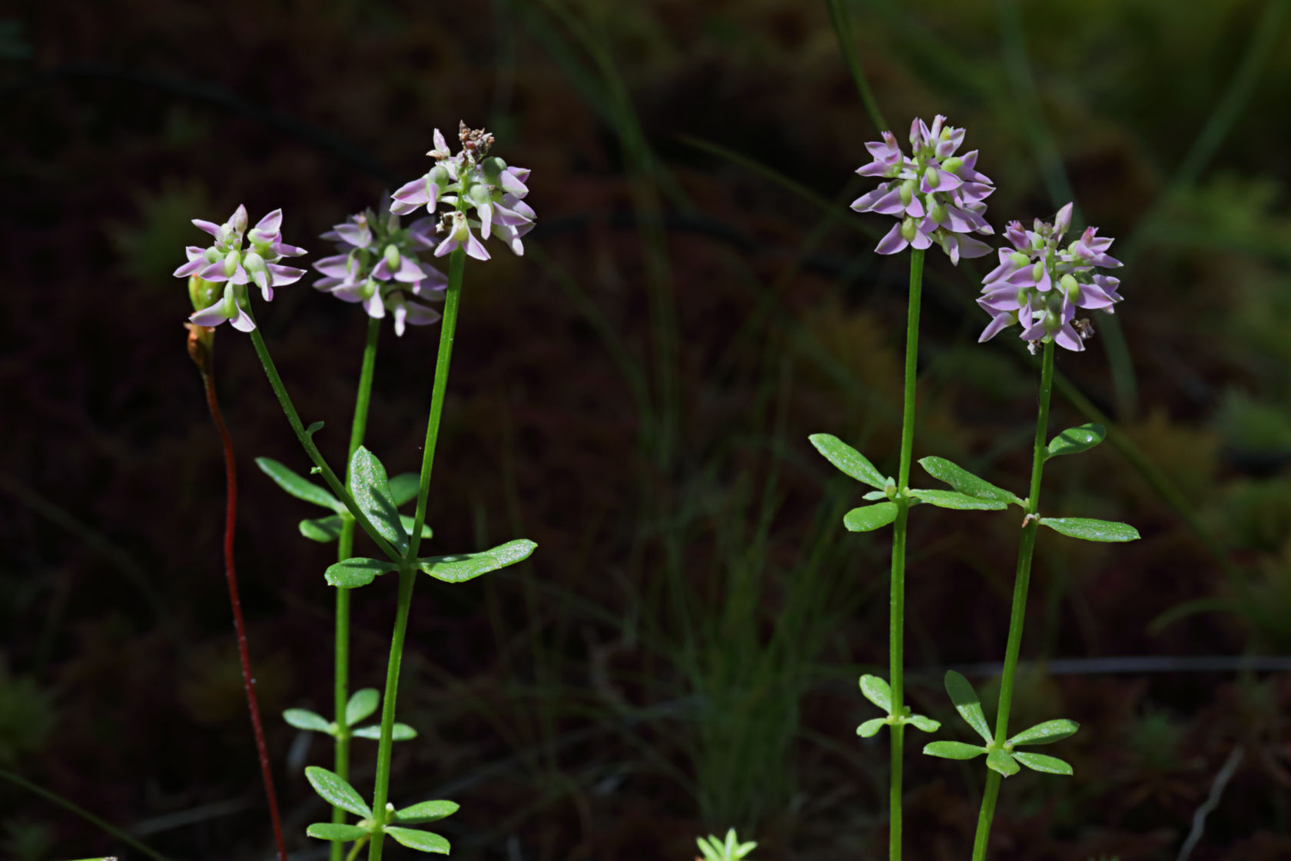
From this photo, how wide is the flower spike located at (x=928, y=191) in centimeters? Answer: ~1.3 centimetres.
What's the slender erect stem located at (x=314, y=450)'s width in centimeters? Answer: ~0.1 centimetres.
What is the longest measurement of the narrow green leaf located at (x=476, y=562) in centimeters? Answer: ~1.1 centimetres.
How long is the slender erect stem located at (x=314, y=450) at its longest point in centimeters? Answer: ~2.6 centimetres.
